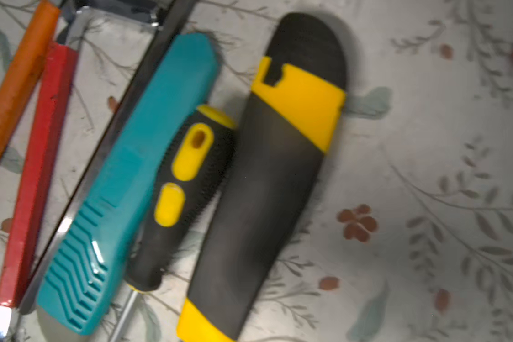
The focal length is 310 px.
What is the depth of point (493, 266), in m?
0.13
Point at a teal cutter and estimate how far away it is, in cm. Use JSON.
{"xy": [81, 280], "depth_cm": 14.6}
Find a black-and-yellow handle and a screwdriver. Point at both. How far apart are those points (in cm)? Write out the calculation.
Black-and-yellow handle: at (298, 90), depth ≈ 12.2 cm
Screwdriver: at (194, 164), depth ≈ 12.5 cm
Difference across the image ≈ 5.0 cm
Depth difference = 12.5 - 12.2 = 0.3 cm
Total distance = sqrt(difference across the image^2 + depth difference^2) = sqrt(5.0^2 + 0.3^2) = 5.0 cm
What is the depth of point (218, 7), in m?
0.14
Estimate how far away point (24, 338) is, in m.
0.17
